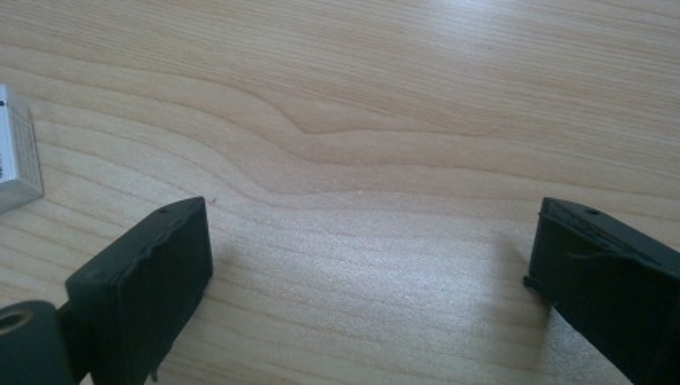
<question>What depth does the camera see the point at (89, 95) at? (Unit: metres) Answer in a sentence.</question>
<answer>Relative to the camera, the point at (89, 95) sits at a depth of 0.129 metres.</answer>
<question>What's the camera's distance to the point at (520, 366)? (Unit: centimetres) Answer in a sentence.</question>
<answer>The point at (520, 366) is at a depth of 8.9 centimetres.</answer>
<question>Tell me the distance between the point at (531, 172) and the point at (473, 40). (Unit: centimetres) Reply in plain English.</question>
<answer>Straight-line distance, the point at (531, 172) to the point at (473, 40): 6.2 centimetres.</answer>
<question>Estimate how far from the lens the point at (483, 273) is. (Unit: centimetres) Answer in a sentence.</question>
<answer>Looking through the camera, the point at (483, 273) is about 9.9 centimetres away.</answer>
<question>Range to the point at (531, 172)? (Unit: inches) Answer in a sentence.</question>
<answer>The distance between the lens and the point at (531, 172) is 4.5 inches.</answer>
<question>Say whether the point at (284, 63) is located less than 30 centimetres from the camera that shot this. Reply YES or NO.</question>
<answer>YES</answer>
